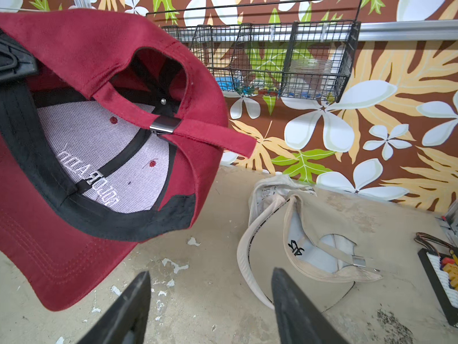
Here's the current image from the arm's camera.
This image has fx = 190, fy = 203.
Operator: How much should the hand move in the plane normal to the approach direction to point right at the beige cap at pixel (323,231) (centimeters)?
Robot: Right: 24.1 cm / down: 20.5 cm
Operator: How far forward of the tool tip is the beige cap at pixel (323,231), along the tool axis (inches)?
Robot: 10.1 in
